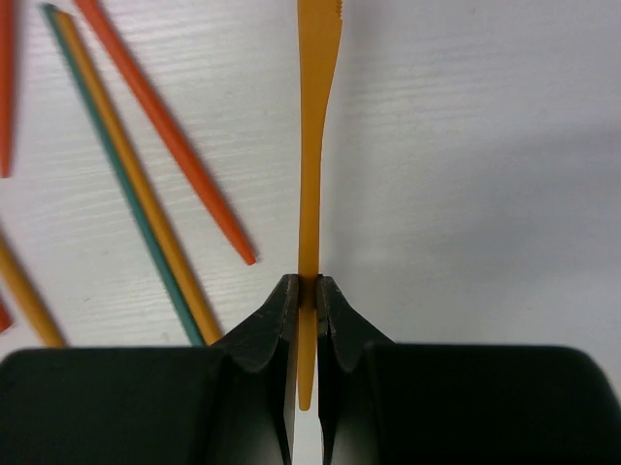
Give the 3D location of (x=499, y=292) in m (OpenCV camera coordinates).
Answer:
(0.090, 0.029, 0.178)

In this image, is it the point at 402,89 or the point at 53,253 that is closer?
the point at 402,89

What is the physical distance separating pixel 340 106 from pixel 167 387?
5.59 inches

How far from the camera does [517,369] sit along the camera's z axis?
3.2cm

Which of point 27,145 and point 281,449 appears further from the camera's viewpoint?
point 27,145

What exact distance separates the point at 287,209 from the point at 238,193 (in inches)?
0.90

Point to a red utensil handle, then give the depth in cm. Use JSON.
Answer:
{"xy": [170, 136], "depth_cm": 15.9}

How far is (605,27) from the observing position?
5.72 inches

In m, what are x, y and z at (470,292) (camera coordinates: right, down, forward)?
(0.076, 0.029, 0.179)

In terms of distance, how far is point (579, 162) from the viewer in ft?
0.53

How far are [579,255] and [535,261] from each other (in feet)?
0.07

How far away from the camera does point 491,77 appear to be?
0.496ft

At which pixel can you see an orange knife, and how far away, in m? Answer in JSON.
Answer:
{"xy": [315, 145], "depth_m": 0.138}

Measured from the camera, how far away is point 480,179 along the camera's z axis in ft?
0.54

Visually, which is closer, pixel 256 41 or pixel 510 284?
pixel 256 41

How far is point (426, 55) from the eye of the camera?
15.0cm

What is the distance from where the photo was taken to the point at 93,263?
0.18m

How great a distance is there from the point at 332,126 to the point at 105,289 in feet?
0.43

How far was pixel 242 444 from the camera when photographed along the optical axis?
0.168 feet
